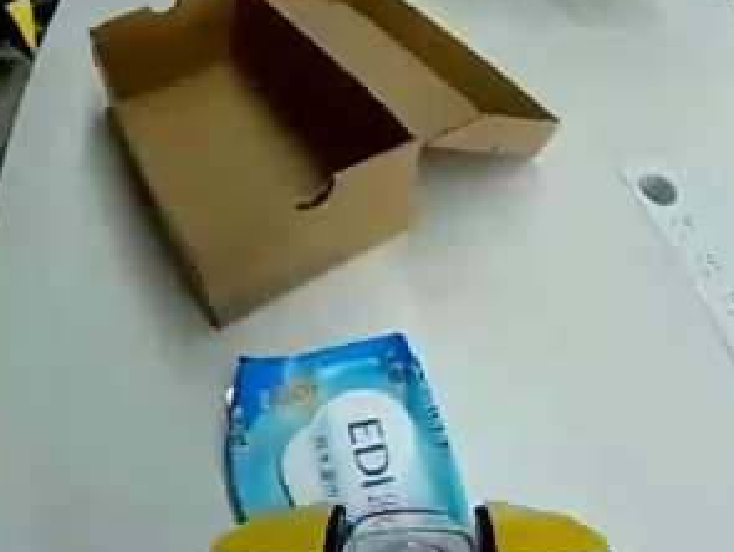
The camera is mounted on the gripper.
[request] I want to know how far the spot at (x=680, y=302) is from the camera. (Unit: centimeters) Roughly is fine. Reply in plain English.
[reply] In camera coordinates, the spot at (x=680, y=302) has a depth of 36 centimeters.
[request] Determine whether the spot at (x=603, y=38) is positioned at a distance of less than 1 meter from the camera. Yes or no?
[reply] Yes
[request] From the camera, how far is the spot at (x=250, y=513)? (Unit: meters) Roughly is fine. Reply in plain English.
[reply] The camera sees the spot at (x=250, y=513) at a depth of 0.24 meters.
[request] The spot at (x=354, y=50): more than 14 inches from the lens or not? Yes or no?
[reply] Yes
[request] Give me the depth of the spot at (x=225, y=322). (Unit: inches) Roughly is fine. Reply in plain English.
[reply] The range from the camera to the spot at (x=225, y=322) is 13 inches.
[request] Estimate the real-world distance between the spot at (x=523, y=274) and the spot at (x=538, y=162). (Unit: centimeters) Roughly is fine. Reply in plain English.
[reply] A string stretched from the spot at (x=523, y=274) to the spot at (x=538, y=162) would measure 12 centimeters.
